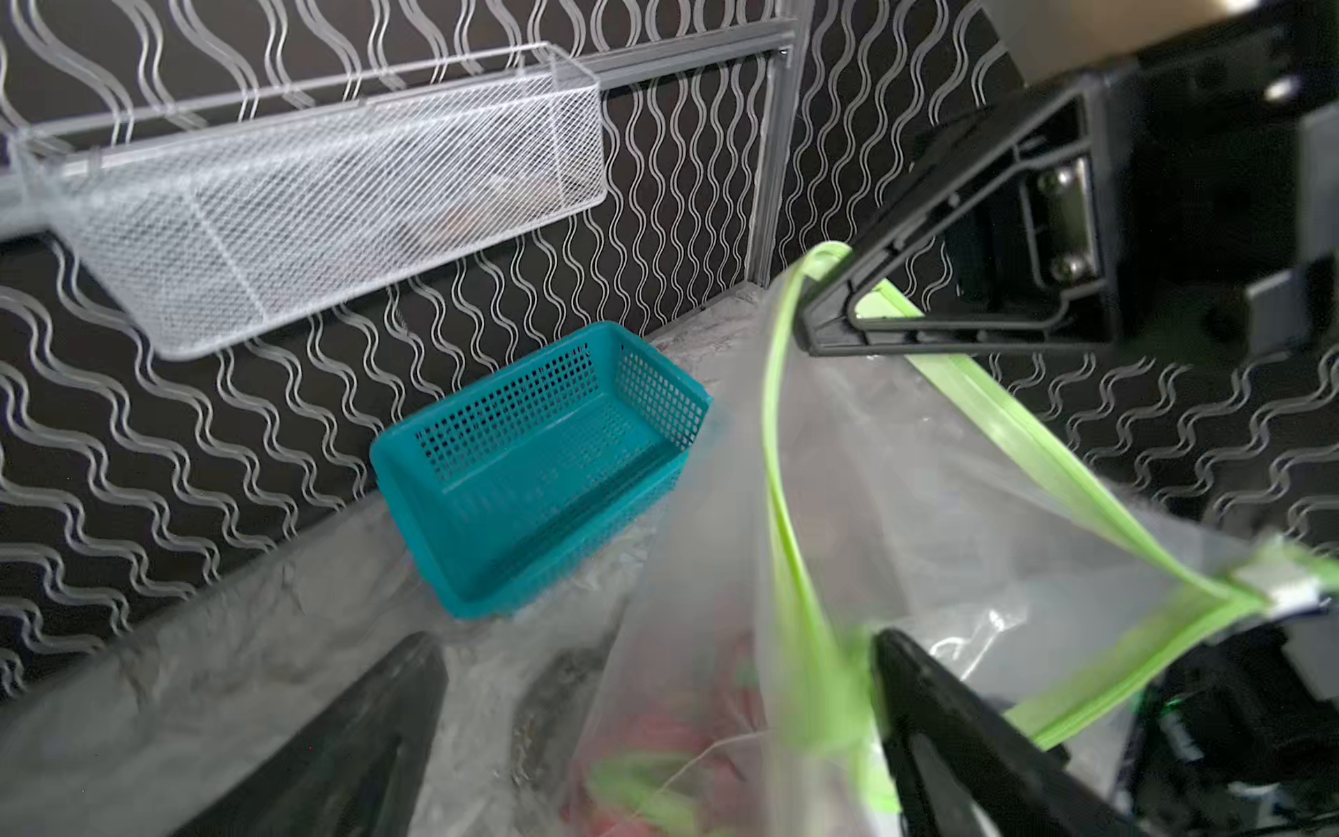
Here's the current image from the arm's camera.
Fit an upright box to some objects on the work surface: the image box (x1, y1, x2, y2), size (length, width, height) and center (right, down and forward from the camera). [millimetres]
1. teal plastic basket: [371, 323, 710, 619]; [364, 278, 107]; [-130, 49, 585] mm

